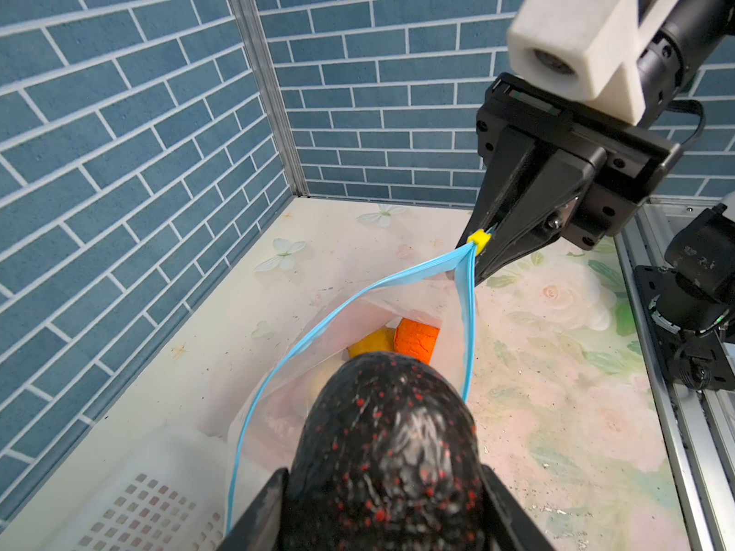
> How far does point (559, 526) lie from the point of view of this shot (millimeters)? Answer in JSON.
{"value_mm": 280}
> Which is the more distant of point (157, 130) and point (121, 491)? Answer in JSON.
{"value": "point (157, 130)"}
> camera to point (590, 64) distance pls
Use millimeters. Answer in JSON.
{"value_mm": 99}
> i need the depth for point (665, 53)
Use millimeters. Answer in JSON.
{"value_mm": 152}
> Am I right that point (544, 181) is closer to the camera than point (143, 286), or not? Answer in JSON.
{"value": true}
